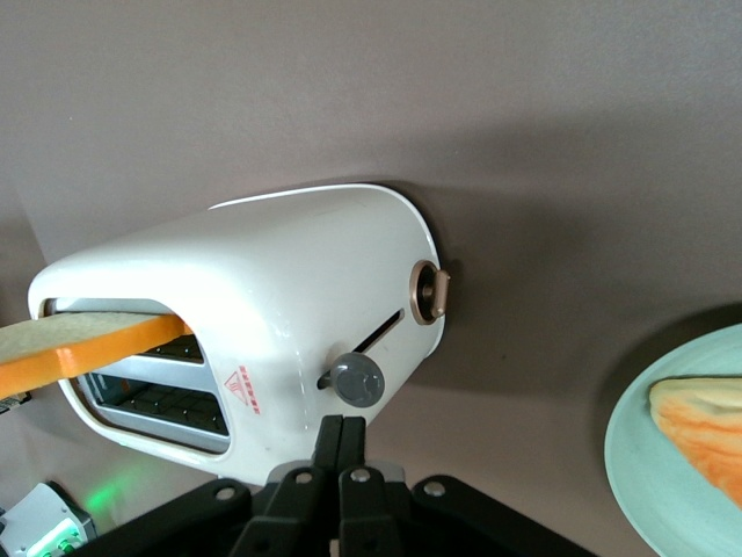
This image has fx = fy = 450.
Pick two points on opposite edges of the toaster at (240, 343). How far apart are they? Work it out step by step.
Physical size ≈ 26.1 cm
Endpoints: (68, 402), (447, 273)
Size in the image = √((447 − 68)² + (402 − 273)²) = 400 px
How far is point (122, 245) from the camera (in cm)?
23.8
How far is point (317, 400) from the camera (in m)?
0.191
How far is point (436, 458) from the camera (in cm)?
37.5
